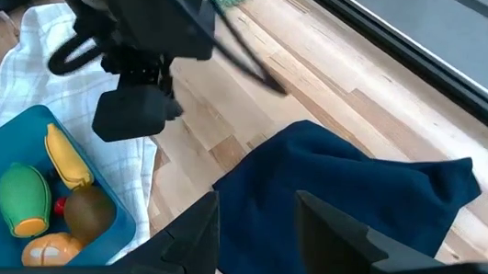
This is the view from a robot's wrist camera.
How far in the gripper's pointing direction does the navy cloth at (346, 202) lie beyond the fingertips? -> About 0.179 metres.
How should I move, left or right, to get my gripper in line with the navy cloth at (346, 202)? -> I'm going with right.
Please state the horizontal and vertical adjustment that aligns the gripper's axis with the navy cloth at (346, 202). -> The gripper should go 0.109 metres right and 0.103 metres down.
